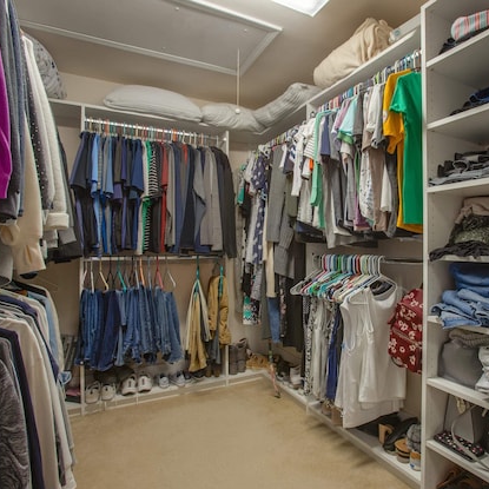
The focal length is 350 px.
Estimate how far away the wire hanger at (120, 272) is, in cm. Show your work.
Endpoints: (119, 257), (123, 291)
Physical size ≈ 25.9 cm
Size in pixels = √((123 - 119)² + (291 - 257)²) = 34 px
Depth = focal length × physical size / size in pixels = 350 × 25.9 / 34 = 266.6 cm
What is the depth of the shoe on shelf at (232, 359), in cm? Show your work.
Endpoints: (233, 344), (233, 374)
Physical size ≈ 26.4 cm
Size in pixels = 374 - 344 = 30 px
Depth = focal length × physical size / size in pixels = 350 × 26.4 / 30 = 308.0 cm
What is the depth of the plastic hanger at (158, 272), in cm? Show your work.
Endpoints: (156, 256), (160, 288)
Physical size ≈ 26.7 cm
Size in pixels = √((160 - 156)² + (288 - 256)²) = 32 px
Depth = focal length × physical size / size in pixels = 350 × 26.7 / 32 = 292.0 cm
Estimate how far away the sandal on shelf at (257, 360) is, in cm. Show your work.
Endpoints: (246, 362), (269, 362)
Physical size ≈ 21.5 cm
Size in pixels = 269 - 246 = 23 px
Depth = focal length × physical size / size in pixels = 350 × 21.5 / 23 = 327.2 cm
